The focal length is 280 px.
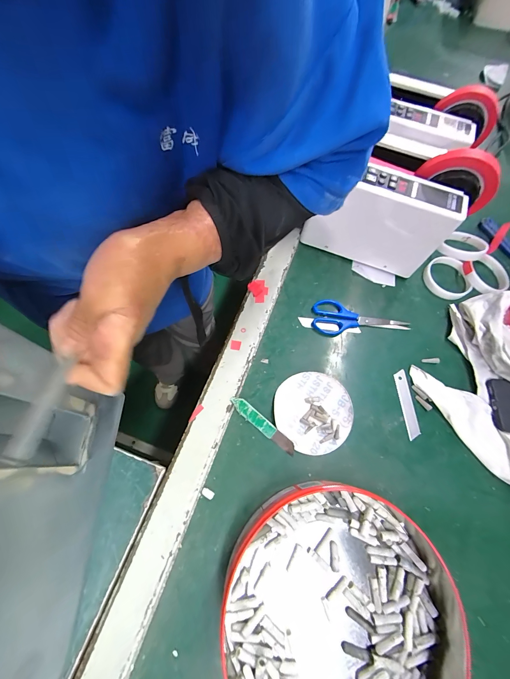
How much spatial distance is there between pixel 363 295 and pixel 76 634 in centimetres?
59.9

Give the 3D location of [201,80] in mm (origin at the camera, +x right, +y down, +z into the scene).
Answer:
(-32, -157, 172)

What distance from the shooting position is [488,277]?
55.1 centimetres

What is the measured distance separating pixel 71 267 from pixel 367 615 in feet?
1.569

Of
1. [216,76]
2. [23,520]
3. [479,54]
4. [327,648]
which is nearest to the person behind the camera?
[216,76]

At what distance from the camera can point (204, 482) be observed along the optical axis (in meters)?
0.379

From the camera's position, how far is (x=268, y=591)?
1.117ft

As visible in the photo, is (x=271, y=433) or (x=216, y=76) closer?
(x=216, y=76)

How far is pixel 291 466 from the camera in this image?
395 mm

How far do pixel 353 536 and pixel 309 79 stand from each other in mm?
460

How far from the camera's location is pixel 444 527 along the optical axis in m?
0.373

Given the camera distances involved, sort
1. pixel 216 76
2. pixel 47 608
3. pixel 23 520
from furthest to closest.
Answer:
1. pixel 47 608
2. pixel 23 520
3. pixel 216 76

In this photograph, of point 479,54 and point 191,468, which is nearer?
point 191,468

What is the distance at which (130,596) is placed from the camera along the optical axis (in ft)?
1.058

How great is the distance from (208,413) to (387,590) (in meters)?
0.303

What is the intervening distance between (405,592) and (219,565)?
0.222 meters

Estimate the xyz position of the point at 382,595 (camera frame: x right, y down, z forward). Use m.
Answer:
(0.151, 0.303, 0.336)

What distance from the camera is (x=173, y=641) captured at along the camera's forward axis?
320 mm

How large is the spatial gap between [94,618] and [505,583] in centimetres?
49.4

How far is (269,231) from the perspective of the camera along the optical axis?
0.257 meters

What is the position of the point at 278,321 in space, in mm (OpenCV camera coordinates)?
(40, -32, 486)

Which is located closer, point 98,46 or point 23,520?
point 98,46

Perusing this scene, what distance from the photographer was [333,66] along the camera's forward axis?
0.586 feet
